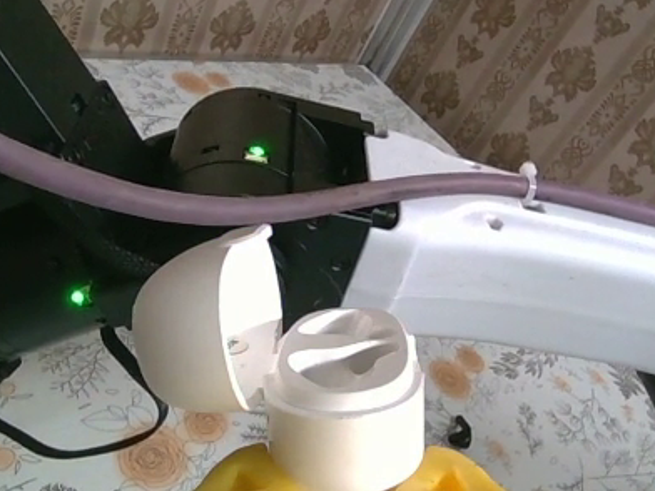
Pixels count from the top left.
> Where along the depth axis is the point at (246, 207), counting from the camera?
17.2 cm
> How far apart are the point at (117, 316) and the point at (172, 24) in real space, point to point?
59.0 cm
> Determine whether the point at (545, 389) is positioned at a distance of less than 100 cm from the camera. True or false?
true
